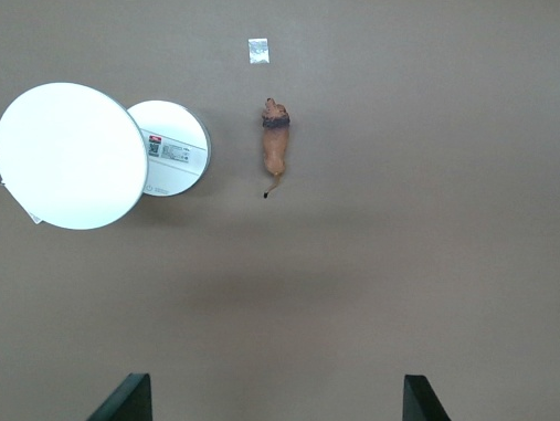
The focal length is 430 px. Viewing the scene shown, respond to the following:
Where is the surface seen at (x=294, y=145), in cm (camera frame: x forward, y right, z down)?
(57.8, 2.0, -8.7)

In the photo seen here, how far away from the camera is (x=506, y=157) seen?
0.594 metres

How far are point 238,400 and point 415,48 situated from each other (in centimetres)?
56.7

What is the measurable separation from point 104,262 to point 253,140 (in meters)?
0.263

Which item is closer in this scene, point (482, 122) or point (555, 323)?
point (482, 122)

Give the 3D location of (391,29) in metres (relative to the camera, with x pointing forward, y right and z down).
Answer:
(0.554, 0.146, -0.236)

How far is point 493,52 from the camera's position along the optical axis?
565 millimetres

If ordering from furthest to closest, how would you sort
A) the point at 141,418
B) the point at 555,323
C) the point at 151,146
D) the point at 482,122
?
the point at 555,323 → the point at 482,122 → the point at 151,146 → the point at 141,418

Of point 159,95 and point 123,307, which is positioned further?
point 123,307

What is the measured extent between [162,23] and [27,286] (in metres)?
0.393

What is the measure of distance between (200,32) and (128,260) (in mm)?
314

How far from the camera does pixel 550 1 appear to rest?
55.6 centimetres

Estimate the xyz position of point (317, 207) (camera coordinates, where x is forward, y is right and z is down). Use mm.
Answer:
(596, 53, -4)

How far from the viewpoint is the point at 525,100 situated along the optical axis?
1.901 ft

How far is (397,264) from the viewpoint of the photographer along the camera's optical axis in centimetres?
61.7

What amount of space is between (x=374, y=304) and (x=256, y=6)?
1.438 feet

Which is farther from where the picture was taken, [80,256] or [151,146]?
[80,256]

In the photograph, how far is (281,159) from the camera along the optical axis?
0.537 metres

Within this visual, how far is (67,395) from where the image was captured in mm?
632

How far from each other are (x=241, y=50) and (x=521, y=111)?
0.394m

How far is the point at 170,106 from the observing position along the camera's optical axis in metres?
0.527

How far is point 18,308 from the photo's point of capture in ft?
1.978

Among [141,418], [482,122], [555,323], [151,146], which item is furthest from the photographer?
[555,323]
